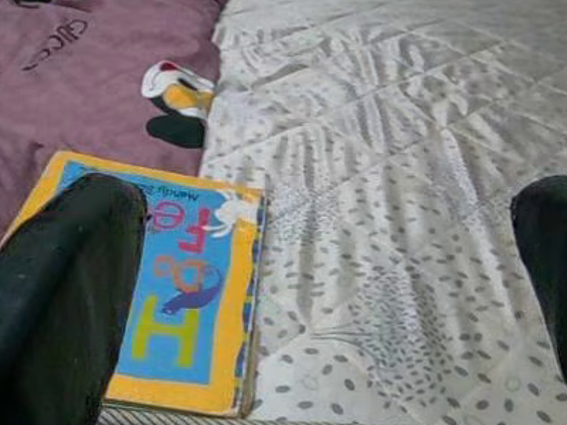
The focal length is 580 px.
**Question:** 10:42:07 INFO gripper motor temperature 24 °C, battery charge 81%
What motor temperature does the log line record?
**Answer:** The log line records a gripper motor temperature of 24 °C.

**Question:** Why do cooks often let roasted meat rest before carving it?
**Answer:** Resting helps the meat hold on to its juices when it is cut.

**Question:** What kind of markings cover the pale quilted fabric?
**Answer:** It has small grey oval marks scattered over a white background.

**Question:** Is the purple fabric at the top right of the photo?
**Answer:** No, it's at the top left.

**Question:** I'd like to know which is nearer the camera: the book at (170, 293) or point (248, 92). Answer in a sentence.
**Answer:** The nearer to the camera, of the book at (170, 293) and point (248, 92), is the book at (170, 293).

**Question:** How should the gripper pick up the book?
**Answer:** Grip it firmly by an edge, keeping it closed.

